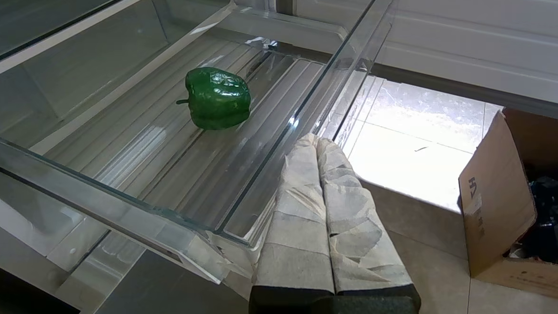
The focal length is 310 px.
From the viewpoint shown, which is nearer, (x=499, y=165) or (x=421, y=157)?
(x=499, y=165)

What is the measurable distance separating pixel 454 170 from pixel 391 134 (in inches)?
13.75

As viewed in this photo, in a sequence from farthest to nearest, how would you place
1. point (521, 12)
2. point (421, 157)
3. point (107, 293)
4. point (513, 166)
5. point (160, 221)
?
point (421, 157)
point (513, 166)
point (521, 12)
point (107, 293)
point (160, 221)

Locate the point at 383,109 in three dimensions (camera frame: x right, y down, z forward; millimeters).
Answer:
(585, -273, 1771)

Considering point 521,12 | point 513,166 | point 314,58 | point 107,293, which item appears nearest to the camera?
point 107,293

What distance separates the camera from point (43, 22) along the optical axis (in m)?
0.312

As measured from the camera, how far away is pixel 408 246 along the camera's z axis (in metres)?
1.220

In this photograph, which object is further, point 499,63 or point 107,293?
point 499,63

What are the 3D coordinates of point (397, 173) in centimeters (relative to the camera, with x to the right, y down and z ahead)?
(54.9, 7.5, 146.1)

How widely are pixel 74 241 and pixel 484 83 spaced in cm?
65.0

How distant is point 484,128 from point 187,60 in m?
1.656

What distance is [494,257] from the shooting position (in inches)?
40.05

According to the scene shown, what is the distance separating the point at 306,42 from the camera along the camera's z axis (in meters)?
0.598

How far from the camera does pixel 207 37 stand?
58.7 cm

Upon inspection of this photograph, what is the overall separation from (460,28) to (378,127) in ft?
3.983

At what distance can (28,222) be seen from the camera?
320 millimetres

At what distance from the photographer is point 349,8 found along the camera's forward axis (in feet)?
1.731

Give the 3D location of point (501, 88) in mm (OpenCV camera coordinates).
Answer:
(374, -115, 521)

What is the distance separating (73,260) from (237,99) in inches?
10.90

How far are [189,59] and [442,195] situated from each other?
1250mm

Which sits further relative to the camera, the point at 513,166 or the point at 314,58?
the point at 513,166

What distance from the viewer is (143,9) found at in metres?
0.527

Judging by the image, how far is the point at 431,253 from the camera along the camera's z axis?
1.197 meters
